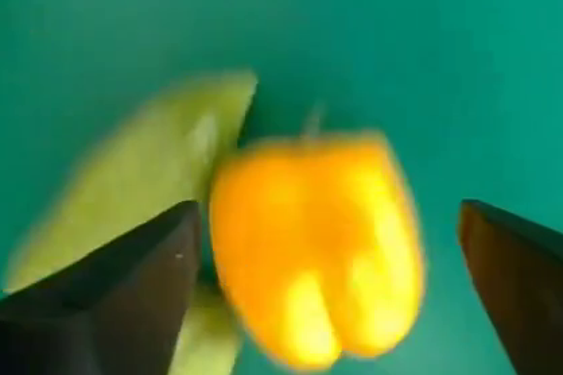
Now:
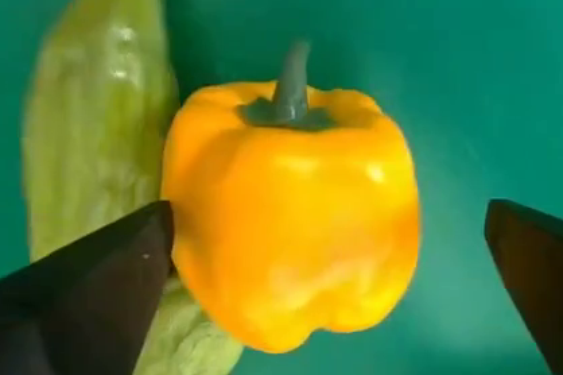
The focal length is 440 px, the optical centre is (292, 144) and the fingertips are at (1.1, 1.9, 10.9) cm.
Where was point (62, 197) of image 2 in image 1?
[94, 230]
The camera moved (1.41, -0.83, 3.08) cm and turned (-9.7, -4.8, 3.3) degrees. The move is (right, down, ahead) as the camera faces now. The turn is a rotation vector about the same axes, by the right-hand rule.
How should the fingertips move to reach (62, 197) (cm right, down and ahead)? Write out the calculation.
Match in image 1: (94, 230)
Lens distortion: small
With the camera's turn undone = (94, 230) rotated by (9.7, 4.8, -3.3) degrees = (143, 162)
Disparity in x = 143 − 62 = 81 px
Pixels from centre = 143 − 292 = -149 px
Depth = (focal length × move right − pixels from centre × move ahead) ÷ disparity = (440 × 1.41 − (-149) × 3.08) ÷ 81 = (620.4 − (-458.92)) ÷ 81 = 1079.32 ÷ 81 = 13.3 cm
Right of the camera = (x − centre x) × depth ÷ focal length = (62 − 292) × 13.3 ÷ 440 = -7.0 cm
Down from the camera = (y − centre y) × depth ÷ focal length = (197 − 144) × 13.3 ÷ 440 = 1.6 cm
From the fingertips = (right, down, depth) − fingertips = (-7.0, 1.6, 13.3) − (1.1, 1.9, 10.9) = (-8.1, -0.3, 2.4) cm
Between the fingers? no
